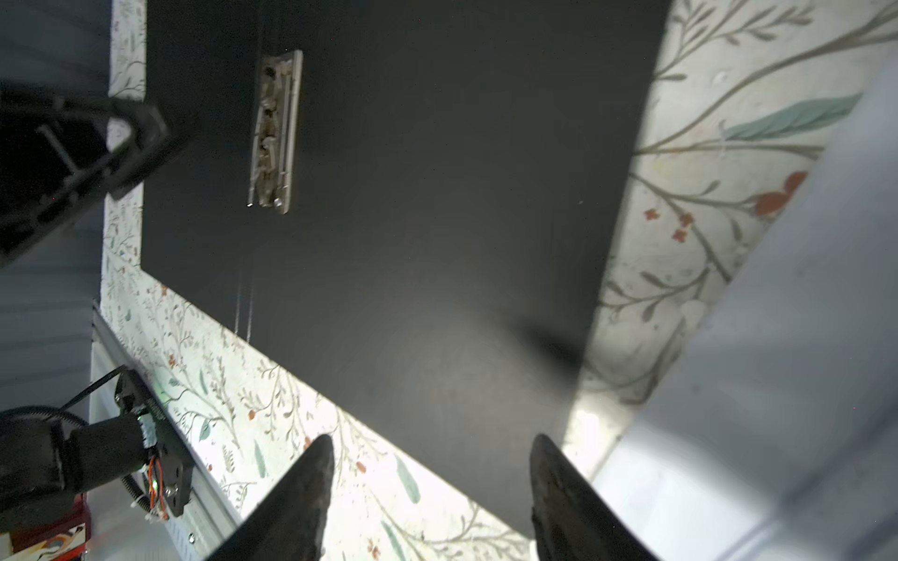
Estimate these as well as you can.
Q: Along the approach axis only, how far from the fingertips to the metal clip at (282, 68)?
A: 19.4 centimeters.
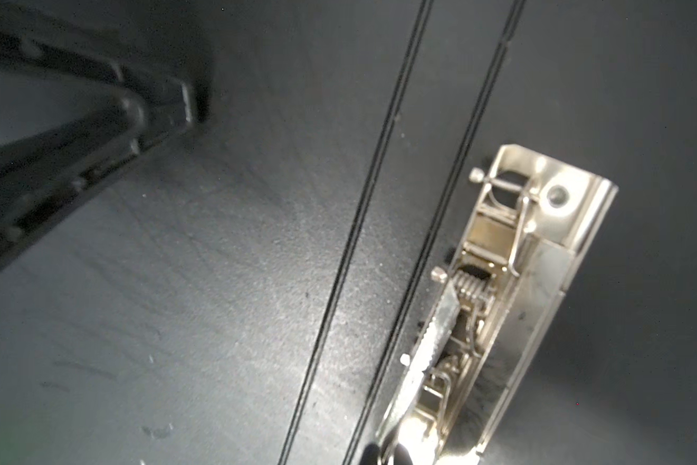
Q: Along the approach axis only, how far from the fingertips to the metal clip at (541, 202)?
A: 2.1 centimeters.
